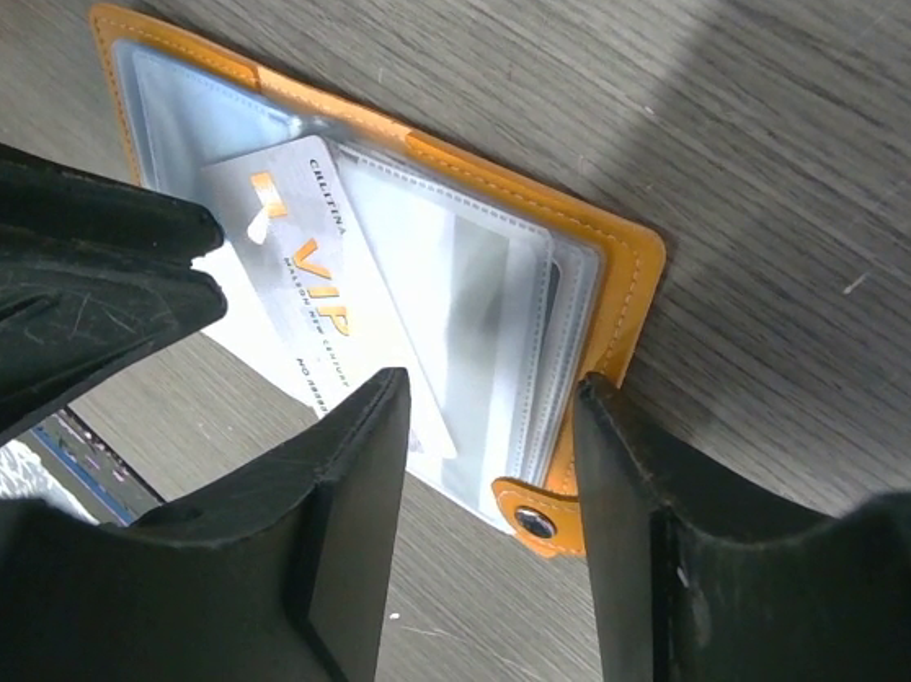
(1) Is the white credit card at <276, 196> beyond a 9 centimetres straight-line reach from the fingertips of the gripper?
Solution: no
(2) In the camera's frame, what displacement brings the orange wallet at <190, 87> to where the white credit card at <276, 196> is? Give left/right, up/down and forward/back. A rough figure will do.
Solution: right: 2 centimetres / down: 3 centimetres / back: 0 centimetres
